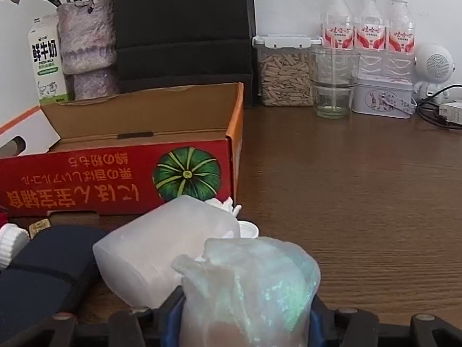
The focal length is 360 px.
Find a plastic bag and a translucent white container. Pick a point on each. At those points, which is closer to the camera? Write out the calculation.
Plastic bag: at (249, 293), depth ≈ 11.2 cm
Translucent white container: at (135, 256), depth ≈ 20.4 cm
Depths: 11.2 < 20.4
Closer: plastic bag
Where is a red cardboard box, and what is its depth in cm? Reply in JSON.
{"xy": [119, 154], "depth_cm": 28.7}
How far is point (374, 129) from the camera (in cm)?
50.6
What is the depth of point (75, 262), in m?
0.23
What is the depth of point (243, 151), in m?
0.45
